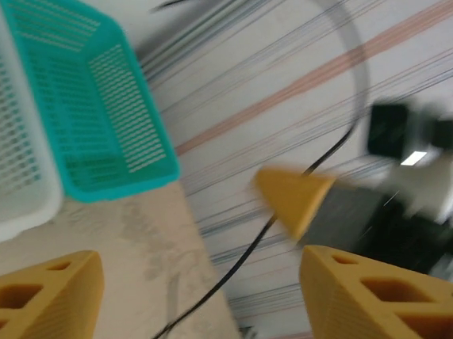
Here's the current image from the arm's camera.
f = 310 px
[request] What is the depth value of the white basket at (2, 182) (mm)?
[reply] The white basket sits 357 mm from the camera.
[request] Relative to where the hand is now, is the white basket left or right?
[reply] Compared with the jaws, the white basket is off to the left.
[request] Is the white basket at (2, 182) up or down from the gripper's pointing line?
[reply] For pointing at the white basket at (2, 182), the required vertical shift in the gripper's frame is down.
